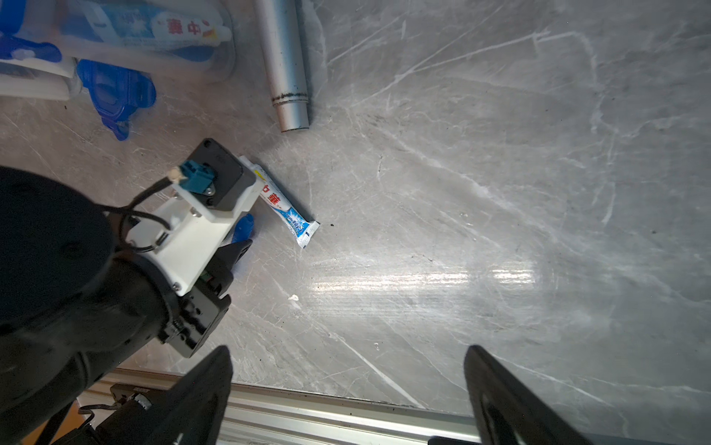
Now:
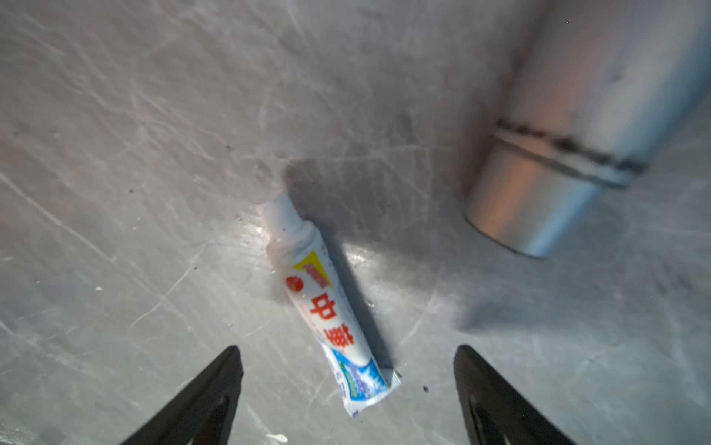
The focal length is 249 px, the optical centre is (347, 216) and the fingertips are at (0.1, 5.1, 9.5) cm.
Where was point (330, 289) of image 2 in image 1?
[265, 181]
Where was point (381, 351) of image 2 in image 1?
[305, 212]
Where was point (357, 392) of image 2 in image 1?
[296, 229]
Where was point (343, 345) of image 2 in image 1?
[276, 202]
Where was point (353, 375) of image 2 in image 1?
[287, 217]
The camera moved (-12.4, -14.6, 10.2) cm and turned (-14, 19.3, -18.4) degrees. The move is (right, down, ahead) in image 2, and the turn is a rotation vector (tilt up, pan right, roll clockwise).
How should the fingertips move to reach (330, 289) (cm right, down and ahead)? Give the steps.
Match in image 1: (265, 181)
Lens distortion: small
Corrected for the turn = (265, 181) rotated by (14, -19.3, 18.4) degrees = (176, 54)
Disparity in y = 54 - 289 = -235 px
Pixels from centre = 54 - 216 = -162 px
Depth = (focal length · move down - pixels from centre · move ahead) / disparity = (249 · (-14.6) - (-162) · 10.2) / (-235) = (-3635.4 - (-1652.4)) / (-235) = -1983 / (-235) = 8.4 cm
Right of the camera ≈ -0.6 cm
Down from the camera ≈ 2.3 cm
Offset = (right, down, depth) - fingertips = (-0.6, 2.3, 8.4) - (0.1, 5.1, 9.5) = (-0.7, -2.8, -1.1) cm
Would closing now pinch that exact spot? no
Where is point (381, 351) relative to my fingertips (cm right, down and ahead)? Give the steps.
Match in image 1: (305, 212)
Lens distortion: small
Corrected for the turn = (305, 212) rotated by (14, -19.3, 18.4) degrees = (222, 115)
Disparity in y = 115 - 351 = -236 px
Pixels from centre = 115 - 216 = -101 px
Depth = (focal length · move down - pixels from centre · move ahead) / disparity = (249 · (-14.6) - (-101) · 10.2) / (-236) = (-3635.4 - (-1030.2)) / (-236) = -2605.2 / (-236) = 11.0 cm
Right of the camera ≈ 1.5 cm
Down from the camera ≈ 5.5 cm
Offset = (right, down, depth) - fingertips = (1.5, 5.5, 11.0) - (0.1, 5.1, 9.5) = (1.4, 0.4, 1.5) cm
Would closing now pinch that exact spot? maybe
